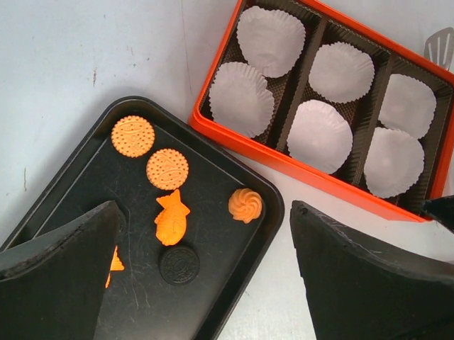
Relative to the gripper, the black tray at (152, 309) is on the left.
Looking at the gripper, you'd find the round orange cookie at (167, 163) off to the left in this shot.
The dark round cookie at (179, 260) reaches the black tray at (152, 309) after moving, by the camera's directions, 1.2 inches left, 2.2 inches down and 0.1 inches back.
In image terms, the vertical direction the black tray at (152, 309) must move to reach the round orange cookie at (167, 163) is up.
